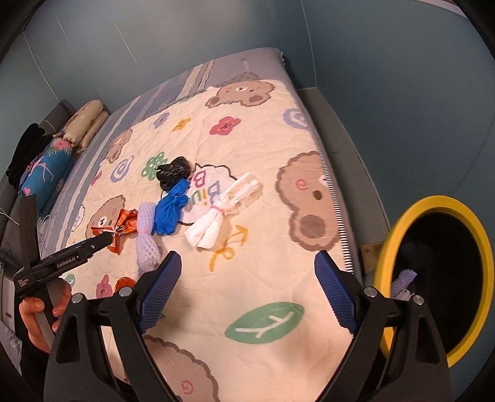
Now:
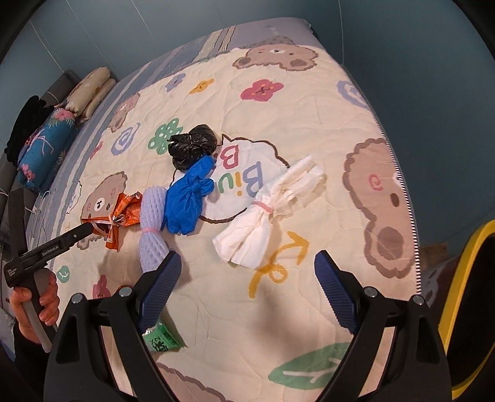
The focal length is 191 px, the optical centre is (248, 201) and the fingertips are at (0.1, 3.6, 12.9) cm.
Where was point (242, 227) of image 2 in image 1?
[202, 222]
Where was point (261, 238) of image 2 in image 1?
[215, 229]
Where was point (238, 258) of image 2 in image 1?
[200, 244]
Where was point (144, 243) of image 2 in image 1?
[140, 241]
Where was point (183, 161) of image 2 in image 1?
[167, 184]
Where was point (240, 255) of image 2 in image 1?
[202, 241]
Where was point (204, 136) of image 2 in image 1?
[181, 165]
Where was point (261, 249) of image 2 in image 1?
[214, 235]
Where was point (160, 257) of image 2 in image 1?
[153, 251]
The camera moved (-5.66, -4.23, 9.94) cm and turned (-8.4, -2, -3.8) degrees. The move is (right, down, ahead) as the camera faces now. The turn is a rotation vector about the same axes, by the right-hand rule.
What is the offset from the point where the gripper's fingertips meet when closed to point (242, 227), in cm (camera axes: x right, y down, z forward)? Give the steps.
In image 1: (202, 222)
Lens distortion: small
With the camera's turn undone = (202, 222) rotated by (8.4, 2, 3.8) degrees = (209, 191)
Shift in y = 191 - 227 = -36 px
Pixels from centre = 191 - 201 = -10 px
Depth = (focal length * move down - pixels from centre * move ahead) / shift = (191 * (-4.23) - (-10) * 9.94) / (-36) = (-807.93 - (-99.4)) / (-36) = -708.53 / (-36) = 19.7 cm
Right of the camera = (x - centre x) * depth / focal length = (242 - 248) * 19.7 / 191 = -0.6 cm
Down from the camera = (y - centre y) * depth / focal length = (227 - 201) * 19.7 / 191 = 2.7 cm
Offset = (right, down, depth) - fingertips = (-0.6, 2.7, 19.7) - (0.1, 3.6, 12.9) = (-0.7, -0.9, 6.8) cm
Between the fingers? no
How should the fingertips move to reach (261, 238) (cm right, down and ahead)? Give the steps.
In image 1: (215, 229)
Lens distortion: small
With the camera's turn undone = (215, 229) rotated by (8.4, 2, 3.8) degrees = (221, 199)
Shift in x = 221 - 261 = -40 px
Pixels from centre = 221 - 248 = -27 px
Depth = (focal length * move right - pixels from centre * move ahead) / shift = (191 * (-5.66) - (-27) * 9.94) / (-40) = (-1081.06 - (-268.38)) / (-40) = -812.68 / (-40) = 20.3 cm
Right of the camera = (x - centre x) * depth / focal length = (261 - 248) * 20.3 / 191 = 1.4 cm
Down from the camera = (y - centre y) * depth / focal length = (238 - 201) * 20.3 / 191 = 3.9 cm
Offset = (right, down, depth) - fingertips = (1.4, 3.9, 20.3) - (0.1, 3.6, 12.9) = (1.3, 0.3, 7.4) cm
Between the fingers? no
